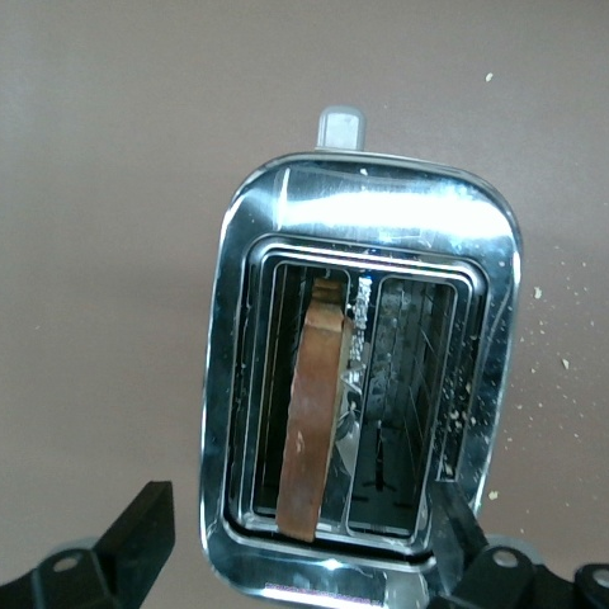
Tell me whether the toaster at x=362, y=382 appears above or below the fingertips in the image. above
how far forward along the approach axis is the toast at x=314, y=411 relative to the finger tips 4cm
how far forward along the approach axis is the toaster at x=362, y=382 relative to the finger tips 9cm
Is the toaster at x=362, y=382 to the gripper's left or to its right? right
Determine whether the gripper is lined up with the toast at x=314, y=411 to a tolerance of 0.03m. yes
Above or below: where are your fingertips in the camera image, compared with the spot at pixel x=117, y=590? above
